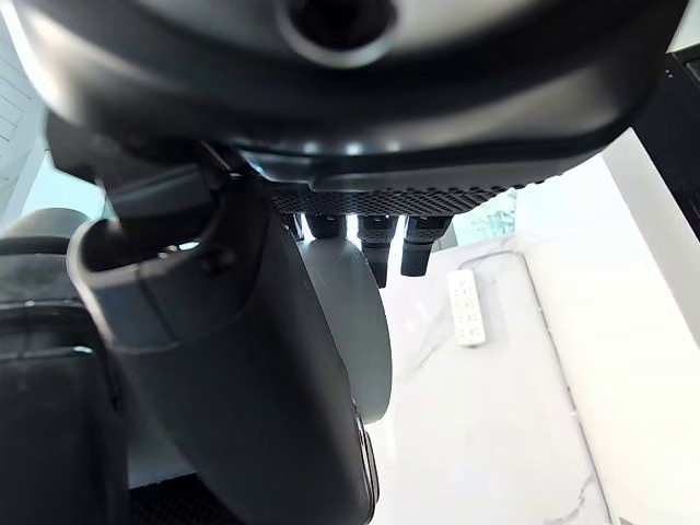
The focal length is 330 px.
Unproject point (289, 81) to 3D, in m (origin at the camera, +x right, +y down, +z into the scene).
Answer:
(-0.009, -0.028, 0.049)

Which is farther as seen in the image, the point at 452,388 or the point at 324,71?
the point at 452,388

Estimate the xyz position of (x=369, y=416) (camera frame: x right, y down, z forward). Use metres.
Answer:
(0.009, 0.063, 0.146)

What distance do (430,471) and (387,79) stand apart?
66.4 centimetres

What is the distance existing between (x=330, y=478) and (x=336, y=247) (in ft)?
0.25

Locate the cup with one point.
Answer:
(352, 317)

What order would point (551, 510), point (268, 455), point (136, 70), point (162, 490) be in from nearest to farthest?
point (136, 70) < point (268, 455) < point (162, 490) < point (551, 510)

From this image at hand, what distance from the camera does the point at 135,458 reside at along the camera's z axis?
0.08 metres

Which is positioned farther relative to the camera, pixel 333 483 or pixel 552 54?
pixel 333 483

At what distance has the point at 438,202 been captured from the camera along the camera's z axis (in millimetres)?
97

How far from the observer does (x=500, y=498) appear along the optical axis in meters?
0.53

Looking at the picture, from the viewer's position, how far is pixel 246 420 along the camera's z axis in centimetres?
6.5

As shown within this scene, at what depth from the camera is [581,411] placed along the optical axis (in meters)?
0.50

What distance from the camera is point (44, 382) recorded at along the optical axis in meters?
0.07

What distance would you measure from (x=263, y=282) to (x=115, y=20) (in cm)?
4.1

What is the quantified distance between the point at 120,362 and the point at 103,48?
0.05 metres

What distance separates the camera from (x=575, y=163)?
0.06 meters

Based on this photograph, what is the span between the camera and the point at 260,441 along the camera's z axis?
6.8 centimetres
